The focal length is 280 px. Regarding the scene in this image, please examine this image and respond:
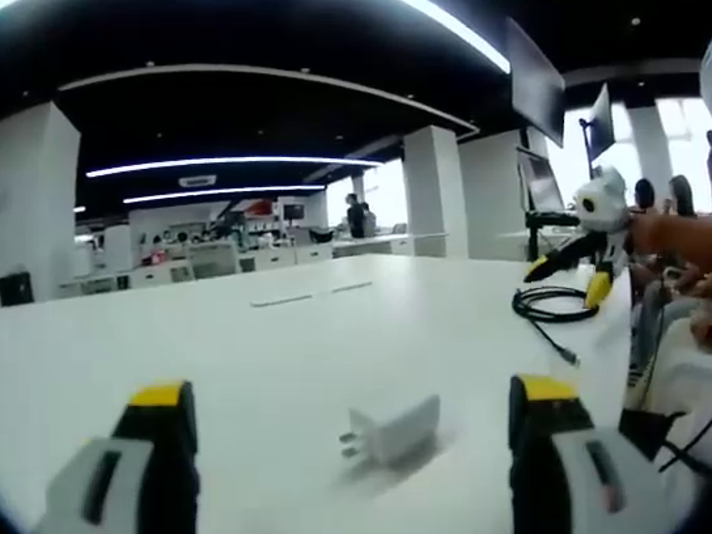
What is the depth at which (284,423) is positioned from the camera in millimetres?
179

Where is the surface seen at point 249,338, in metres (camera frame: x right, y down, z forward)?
(-0.151, 0.103, 0.363)

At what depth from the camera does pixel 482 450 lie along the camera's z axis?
128 millimetres

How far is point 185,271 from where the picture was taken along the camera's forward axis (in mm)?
2042

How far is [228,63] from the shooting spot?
6.401 ft

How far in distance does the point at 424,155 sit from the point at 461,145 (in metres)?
1.50

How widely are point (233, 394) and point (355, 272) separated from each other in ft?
2.23

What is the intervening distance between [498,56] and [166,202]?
662.4cm

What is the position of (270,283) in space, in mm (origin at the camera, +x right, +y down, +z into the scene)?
(-264, 52, 822)

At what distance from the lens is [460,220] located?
4.58m

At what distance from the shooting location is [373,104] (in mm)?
3620

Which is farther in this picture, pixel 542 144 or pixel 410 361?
pixel 542 144

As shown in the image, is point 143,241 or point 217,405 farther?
point 143,241

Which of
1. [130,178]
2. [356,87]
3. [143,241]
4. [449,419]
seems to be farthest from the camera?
[143,241]

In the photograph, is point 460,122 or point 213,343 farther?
point 460,122

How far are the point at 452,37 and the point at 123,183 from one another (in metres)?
6.31

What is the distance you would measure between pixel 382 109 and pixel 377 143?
1.41 metres

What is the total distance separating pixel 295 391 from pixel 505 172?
5555 mm

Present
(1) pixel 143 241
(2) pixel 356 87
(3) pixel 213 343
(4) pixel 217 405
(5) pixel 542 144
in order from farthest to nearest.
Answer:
(1) pixel 143 241
(5) pixel 542 144
(2) pixel 356 87
(3) pixel 213 343
(4) pixel 217 405

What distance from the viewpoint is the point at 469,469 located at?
0.12 m

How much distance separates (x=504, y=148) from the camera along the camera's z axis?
174.26 inches

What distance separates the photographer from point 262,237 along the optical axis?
5.96m

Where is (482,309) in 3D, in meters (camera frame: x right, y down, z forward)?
(0.197, 0.067, 0.395)
